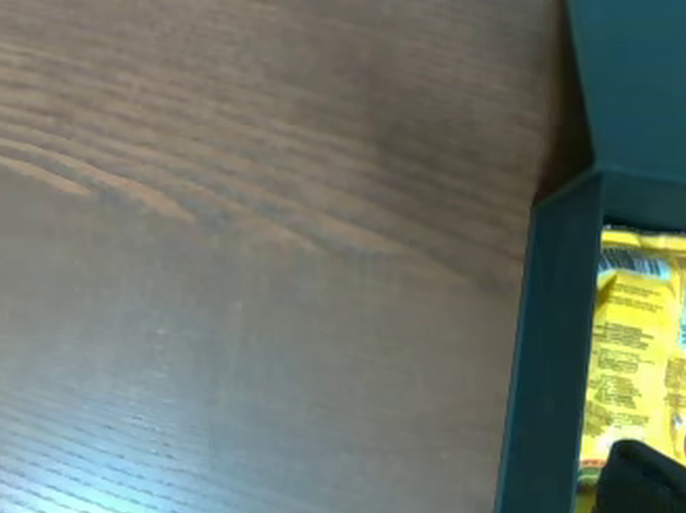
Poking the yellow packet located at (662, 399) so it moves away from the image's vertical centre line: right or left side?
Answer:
left
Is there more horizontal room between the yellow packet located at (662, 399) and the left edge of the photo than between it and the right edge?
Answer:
yes
